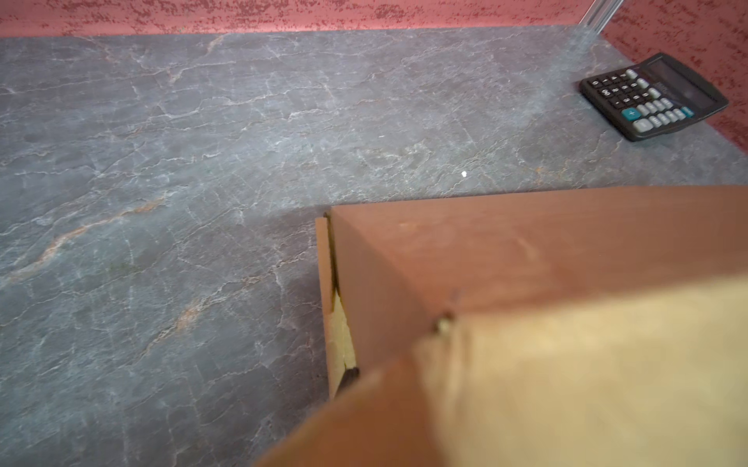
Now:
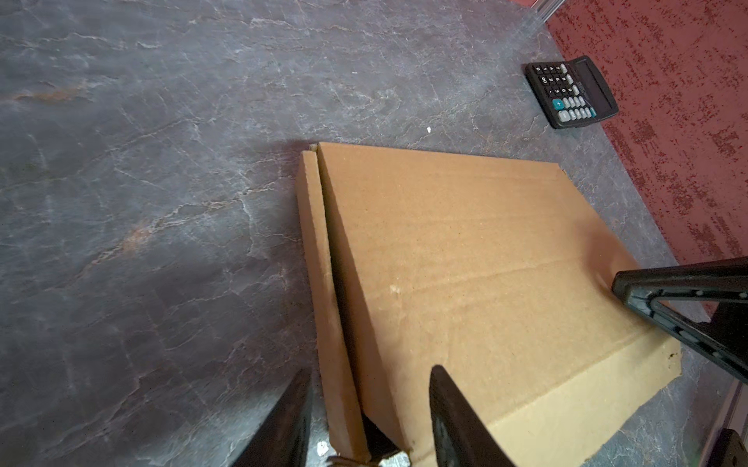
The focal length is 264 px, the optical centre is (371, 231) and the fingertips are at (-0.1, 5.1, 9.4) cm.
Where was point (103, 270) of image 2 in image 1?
[160, 348]
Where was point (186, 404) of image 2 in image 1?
out of view
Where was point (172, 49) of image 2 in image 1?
[227, 154]
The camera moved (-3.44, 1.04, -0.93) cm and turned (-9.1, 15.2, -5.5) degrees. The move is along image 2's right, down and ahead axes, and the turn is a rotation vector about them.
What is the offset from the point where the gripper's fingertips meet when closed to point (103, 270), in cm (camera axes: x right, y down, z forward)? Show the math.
In image 1: (160, 348)
Lens distortion: small
Without the rotation = (160, 348) rotated by (9.1, -15.2, 5.5) degrees = (18, 300)
Shift in x = 18 - 103 = -85 px
Pixels from centre = 18 - 371 = -353 px
Depth = (focal length · move right - pixels from centre · move ahead) / shift = (264 · (-3.44) - (-353) · (-0.93)) / (-85) = (-908.16 - 328.29) / (-85) = -1236.45 / (-85) = 14.5 cm
Right of the camera ≈ -14.8 cm
Down from the camera ≈ 2.0 cm
Offset = (right, down, depth) - fingertips = (-14.8, 2.0, 14.5) - (-0.1, 5.1, 9.4) = (-14.7, -3.1, 5.1) cm
Would closing now pinch that exact spot? no
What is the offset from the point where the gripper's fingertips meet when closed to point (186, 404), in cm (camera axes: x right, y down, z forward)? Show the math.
In image 1: out of view, so can't triangulate
Estimated depth ≈ 14.2 cm
Right of the camera ≈ -10.0 cm
Down from the camera ≈ 8.8 cm
Offset = (right, down, depth) - fingertips = (-10.0, 8.8, 14.2) - (-0.1, 5.1, 9.4) = (-9.9, 3.7, 4.8) cm
Would closing now pinch that exact spot? no
